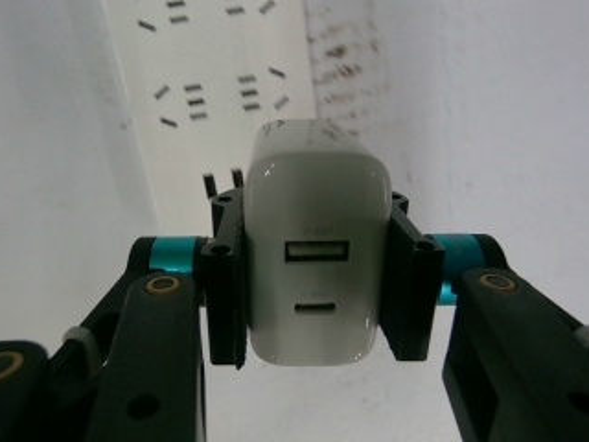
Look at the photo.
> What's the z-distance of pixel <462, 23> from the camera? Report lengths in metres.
0.224 m
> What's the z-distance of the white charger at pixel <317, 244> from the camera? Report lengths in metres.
0.092 m
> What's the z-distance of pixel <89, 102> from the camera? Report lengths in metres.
0.201 m
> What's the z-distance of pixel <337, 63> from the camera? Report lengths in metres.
0.218 m
